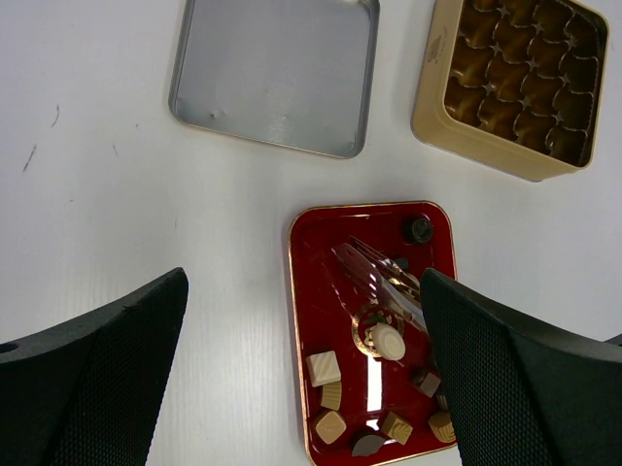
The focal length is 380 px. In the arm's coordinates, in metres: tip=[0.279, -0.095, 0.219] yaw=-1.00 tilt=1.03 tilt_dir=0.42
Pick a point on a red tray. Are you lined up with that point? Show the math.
Red tray: at (333, 313)
Where the gripper would land if lowered vertically: (250, 285)
Error right in the image ~ 0.078 m
Error up in the image ~ -0.026 m
Image right, in the arm's axes = (cos(yaw), sin(yaw)) = (cos(-1.00), sin(-1.00)) = (0.540, -0.841)
Image up, in the arm's axes = (-sin(yaw), cos(yaw)) = (0.841, 0.540)
Move = error right * image right + error up * image up = 0.078 * (0.540, -0.841) + (-0.026) * (0.841, 0.540) = (0.020, -0.080) m
Target = tip + move = (0.279, -0.095) + (0.020, -0.080) = (0.299, -0.175) m
Distance to move = sqrt(0.020**2 + (-0.080)**2) = 0.082 m
Lined up (within 0.02 m)? 0.082 >= 0.02, so no
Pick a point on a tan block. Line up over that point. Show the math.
Tan block: at (396, 427)
Where the gripper would land if lowered vertically: (250, 285)
Error right in the image ~ 0.133 m
Error up in the image ~ -0.131 m
Image right, in the arm's axes = (cos(yaw), sin(yaw)) = (cos(-1.00), sin(-1.00)) = (0.540, -0.841)
Image up, in the arm's axes = (-sin(yaw), cos(yaw)) = (0.841, 0.540)
Move = error right * image right + error up * image up = 0.133 * (0.540, -0.841) + (-0.131) * (0.841, 0.540) = (-0.038, -0.183) m
Target = tip + move = (0.279, -0.095) + (-0.038, -0.183) = (0.241, -0.278) m
Distance to move = sqrt((-0.038)**2 + (-0.183)**2) = 0.187 m
Lined up already (within 0.02 m)? 0.187 >= 0.02, so no
